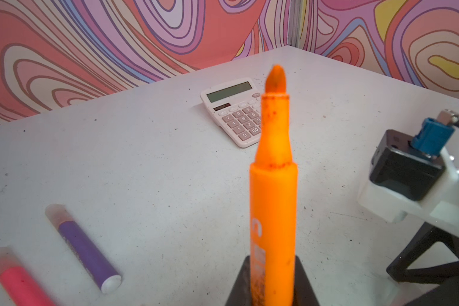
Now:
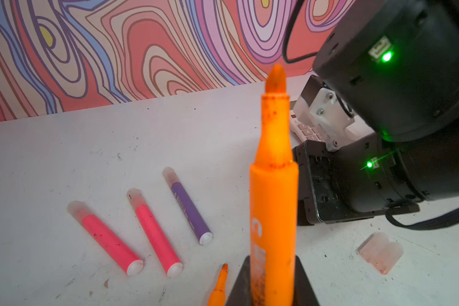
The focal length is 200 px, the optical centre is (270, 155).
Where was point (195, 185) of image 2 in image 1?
[97, 218]
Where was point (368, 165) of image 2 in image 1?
hidden
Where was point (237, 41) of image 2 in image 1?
[140, 30]
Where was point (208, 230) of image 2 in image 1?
[114, 272]
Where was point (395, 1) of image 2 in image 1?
moved
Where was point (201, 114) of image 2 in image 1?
[104, 125]
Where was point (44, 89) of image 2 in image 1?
out of view
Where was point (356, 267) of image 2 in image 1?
hidden
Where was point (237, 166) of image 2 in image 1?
[154, 180]
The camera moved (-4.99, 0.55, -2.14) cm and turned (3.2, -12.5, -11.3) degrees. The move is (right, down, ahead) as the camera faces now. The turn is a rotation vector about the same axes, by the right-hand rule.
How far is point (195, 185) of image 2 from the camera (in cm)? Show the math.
In image 1: (97, 218)
Lens distortion: small
Corrected for the turn = (97, 218) rotated by (-3.2, 12.5, 11.3) degrees = (152, 193)
Parallax in x = 152 - 195 = -43 px
Pixels from centre = 152 - 270 = -118 px
Depth = (focal length * move right - pixels from centre * move ahead) / parallax = (200 * (-4.99) - (-118) * (-2.14)) / (-43) = (-998 - 252.52) / (-43) = -1250.52 / (-43) = 29.1 cm
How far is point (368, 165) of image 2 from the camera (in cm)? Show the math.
In image 1: hidden, so can't triangulate
Depth: about 14.7 cm
